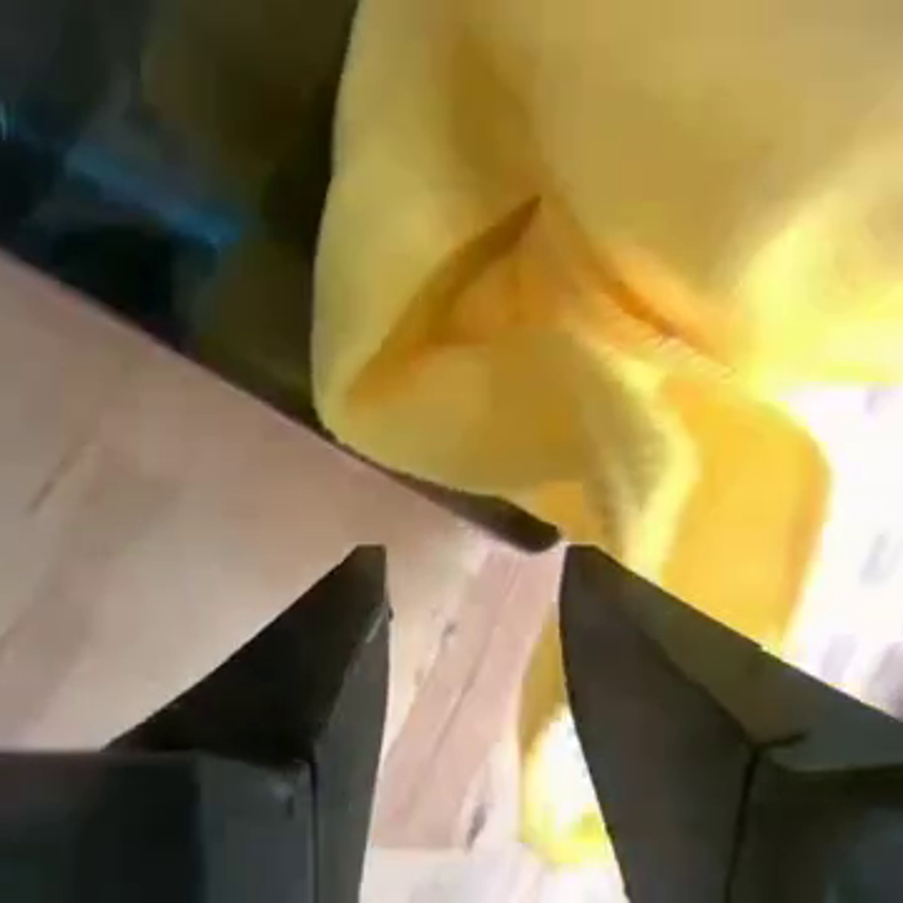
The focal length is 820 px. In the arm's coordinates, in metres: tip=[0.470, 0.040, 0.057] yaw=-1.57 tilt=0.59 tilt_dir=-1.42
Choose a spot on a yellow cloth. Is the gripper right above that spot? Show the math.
Yellow cloth: at (653, 229)
Spot straight below the gripper: (309, 482)
Offset right in the picture: about 0.031 m
Offset up in the picture: about 0.046 m
Picture right, in the arm's axes = (cos(yaw), sin(yaw)) = (cos(-1.57), sin(-1.57)) = (0.001, -1.000)
Picture up, in the arm's axes = (-sin(yaw), cos(yaw)) = (1.000, 0.001)
Move = offset right * picture right + offset up * picture up = 0.031 * (0.001, -1.000) + 0.046 * (1.000, 0.001) = (0.046, -0.031) m
Target = tip + move = (0.470, 0.040) + (0.046, -0.031) = (0.516, 0.009) m
Distance to move = sqrt(0.046^2 + (-0.031)^2) = 0.055 m
Lined up (within 0.02 m)? 0.055 >= 0.02, so no
